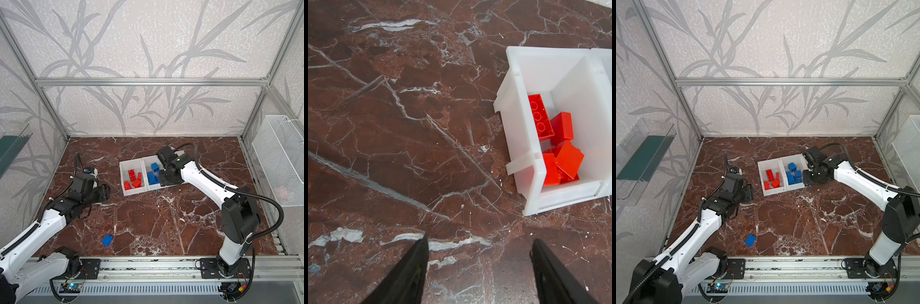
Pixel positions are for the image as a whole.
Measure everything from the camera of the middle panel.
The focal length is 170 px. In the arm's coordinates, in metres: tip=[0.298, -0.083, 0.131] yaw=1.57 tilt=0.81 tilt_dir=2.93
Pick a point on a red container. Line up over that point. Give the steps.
Red container: at (516, 78)
Where the gripper would land: (456, 228)
Gap right in the picture: about 0.053 m
Gap up in the picture: about 0.148 m
Picture right, in the arm's axes = (cos(yaw), sin(yaw)) = (cos(1.57), sin(1.57)) = (0.001, 1.000)
Picture up, in the arm's axes = (-sin(yaw), cos(yaw)) = (-1.000, 0.001)
Move = gap right * picture right + gap up * picture up = 0.053 * (0.001, 1.000) + 0.148 * (-1.000, 0.001) = (-0.148, 0.053) m
New position = tip + move = (0.298, -0.083) + (-0.148, 0.053) = (0.150, -0.030) m
Length of the move = sqrt((-0.148)^2 + 0.053^2) = 0.157 m
Lined up before moving (within 0.02 m)? 0.157 >= 0.02, so no
